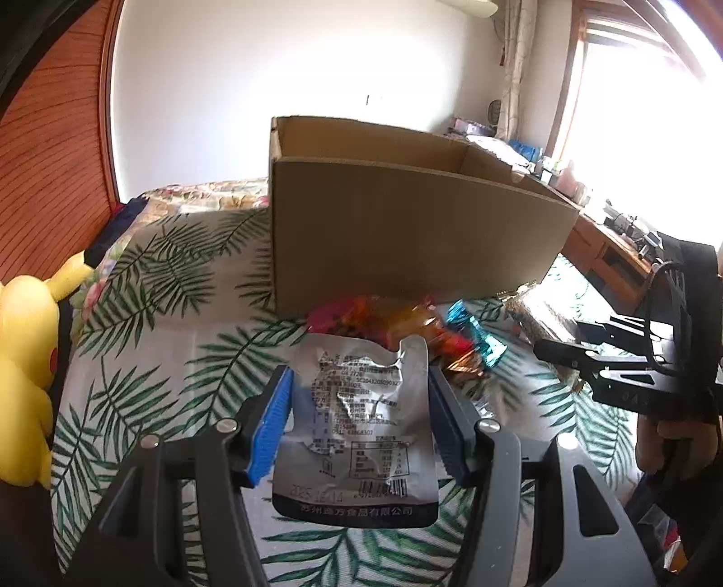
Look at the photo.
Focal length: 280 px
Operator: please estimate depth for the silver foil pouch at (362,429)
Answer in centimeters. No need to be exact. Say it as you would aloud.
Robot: nine centimetres
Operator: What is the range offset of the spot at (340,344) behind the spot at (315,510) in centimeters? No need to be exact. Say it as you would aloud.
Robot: four centimetres
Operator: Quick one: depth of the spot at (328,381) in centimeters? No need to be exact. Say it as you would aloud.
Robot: eleven centimetres
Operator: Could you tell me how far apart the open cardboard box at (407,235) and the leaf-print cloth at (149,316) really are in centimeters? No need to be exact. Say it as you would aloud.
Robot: twenty-one centimetres
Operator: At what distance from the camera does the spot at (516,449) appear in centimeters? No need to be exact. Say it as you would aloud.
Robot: six centimetres
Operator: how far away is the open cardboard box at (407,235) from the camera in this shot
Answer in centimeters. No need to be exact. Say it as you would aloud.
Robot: eighteen centimetres
